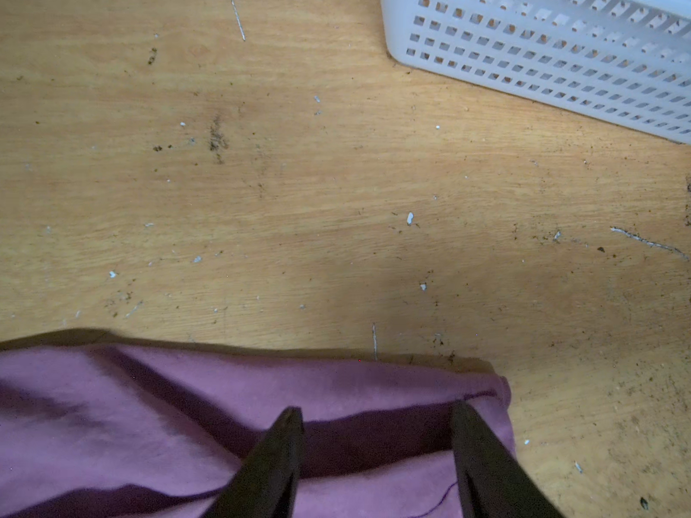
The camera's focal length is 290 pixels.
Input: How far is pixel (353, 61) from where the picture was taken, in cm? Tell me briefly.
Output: From where the picture was taken, pixel (353, 61) is about 22.6 cm away.
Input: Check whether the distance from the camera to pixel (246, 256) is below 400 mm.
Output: Yep.
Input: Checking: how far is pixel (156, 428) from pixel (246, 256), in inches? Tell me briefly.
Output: Between pixel (156, 428) and pixel (246, 256), the distance is 3.7 in.
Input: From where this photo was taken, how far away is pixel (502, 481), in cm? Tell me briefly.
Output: Seen from the camera, pixel (502, 481) lies at a depth of 6.1 cm.
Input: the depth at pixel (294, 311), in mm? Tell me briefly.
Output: Seen from the camera, pixel (294, 311) lies at a depth of 181 mm.
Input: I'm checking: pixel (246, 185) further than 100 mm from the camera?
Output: Yep.
